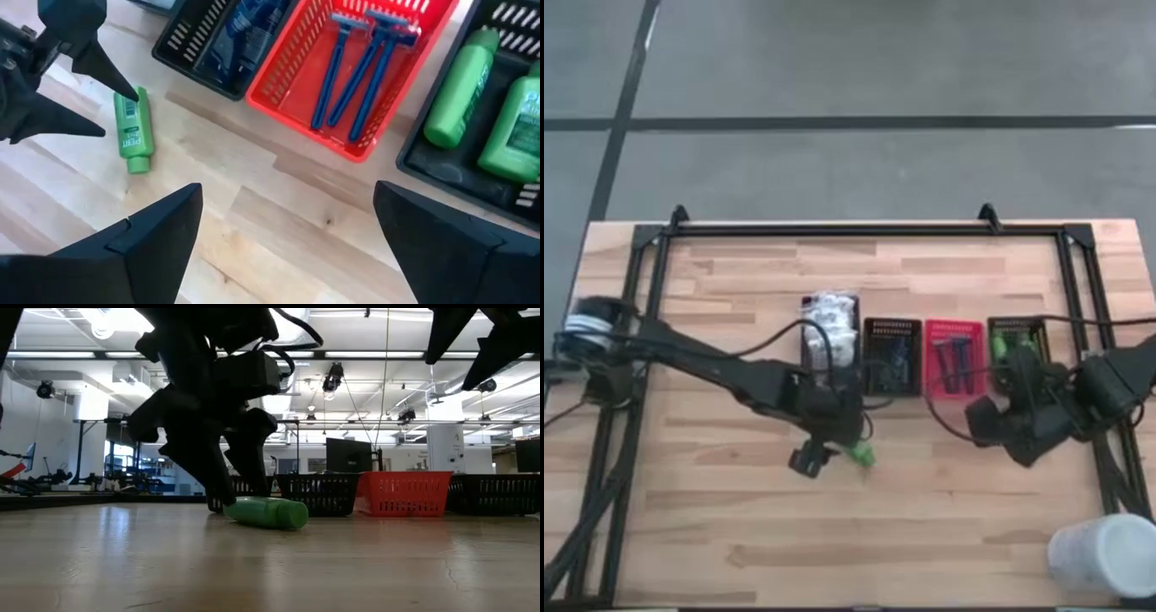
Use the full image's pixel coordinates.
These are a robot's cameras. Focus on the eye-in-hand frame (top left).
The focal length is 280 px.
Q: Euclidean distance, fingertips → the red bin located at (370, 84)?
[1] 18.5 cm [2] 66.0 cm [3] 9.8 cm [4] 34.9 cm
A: 1
